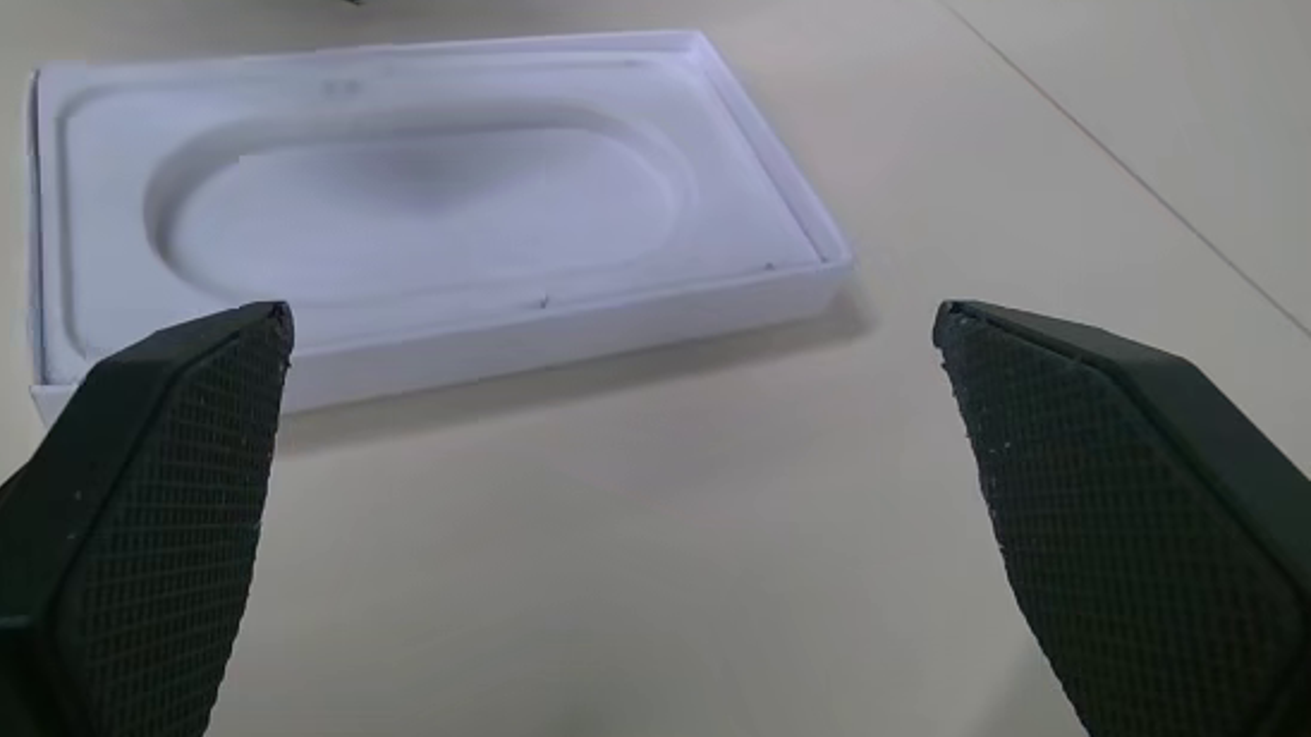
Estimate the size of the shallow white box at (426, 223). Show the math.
Physical span ≈ 17.9 cm
Opposite edges: (31, 246), (819, 202)
Span in the image = √((819 - 31)² + (246 - 202)²) = 789 px
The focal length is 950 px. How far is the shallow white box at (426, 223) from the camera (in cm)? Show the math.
Distance = focal length · physical span / span in the image = 950 · 17.9 / 789 = 21.6 cm
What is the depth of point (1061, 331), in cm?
8.6
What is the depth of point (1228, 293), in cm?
24.2
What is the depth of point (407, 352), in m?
0.189
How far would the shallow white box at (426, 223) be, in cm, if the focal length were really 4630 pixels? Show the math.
Distance = focal length · physical span / span in the image = 4630 · 17.9 / 789 = 105.0 cm
